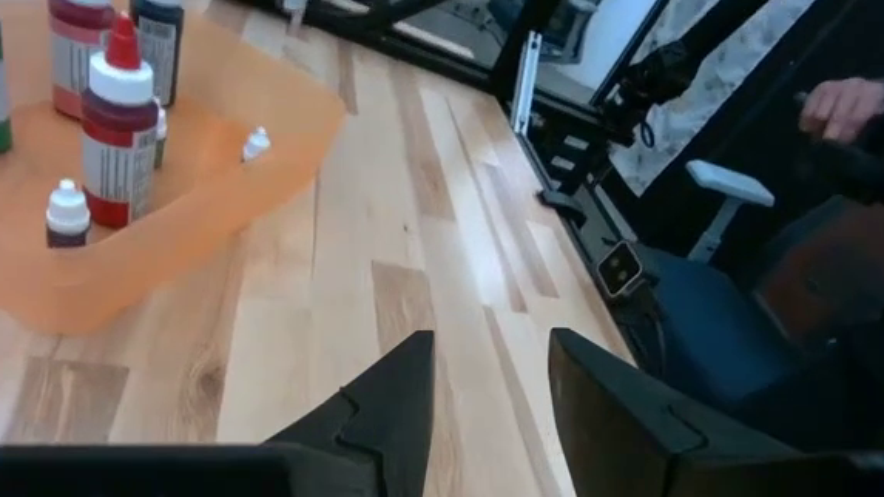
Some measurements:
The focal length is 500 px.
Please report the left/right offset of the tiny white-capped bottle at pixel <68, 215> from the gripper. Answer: 8.0 in to the left.
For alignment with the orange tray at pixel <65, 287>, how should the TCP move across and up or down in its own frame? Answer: 7.1 in to the left and 1.1 in down.
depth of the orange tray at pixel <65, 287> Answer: 8.6 in.
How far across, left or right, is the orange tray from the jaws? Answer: 7.1 in to the left.
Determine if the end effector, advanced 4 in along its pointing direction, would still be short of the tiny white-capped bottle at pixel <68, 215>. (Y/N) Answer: Y.
